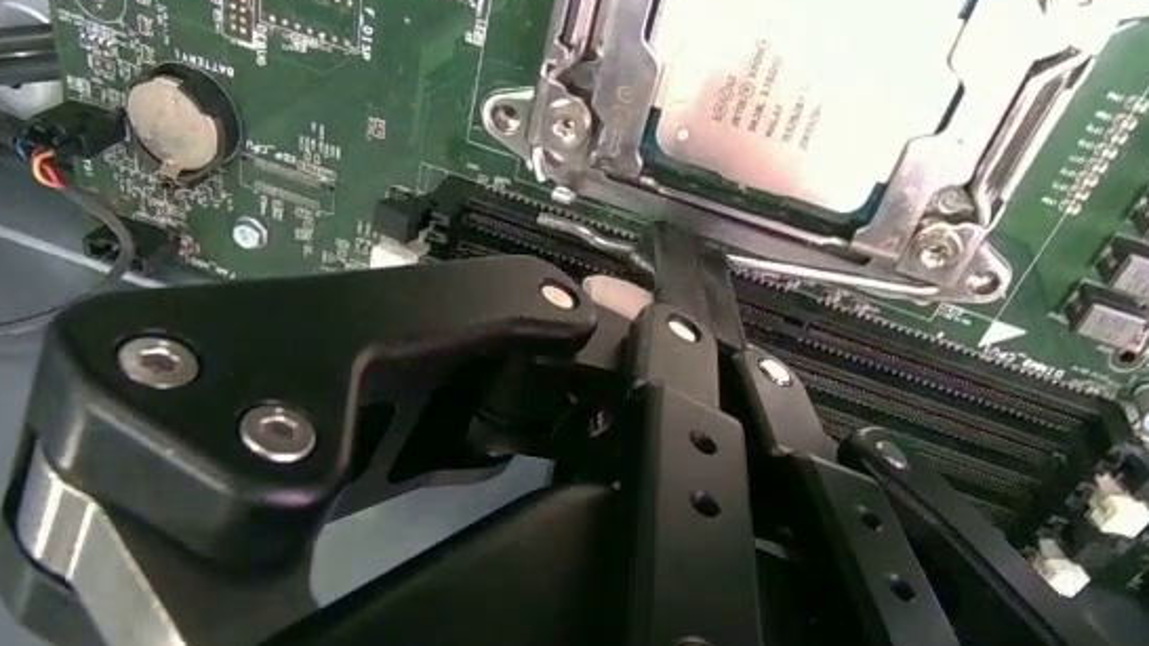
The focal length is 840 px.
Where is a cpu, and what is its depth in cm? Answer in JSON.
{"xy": [821, 57], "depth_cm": 13.3}
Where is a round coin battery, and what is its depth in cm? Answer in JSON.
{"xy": [175, 125], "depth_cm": 16.8}
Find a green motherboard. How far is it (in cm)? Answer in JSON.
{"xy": [327, 49], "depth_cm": 15.9}
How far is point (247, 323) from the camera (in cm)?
7.9
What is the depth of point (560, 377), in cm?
10.9
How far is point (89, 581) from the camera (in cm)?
7.0
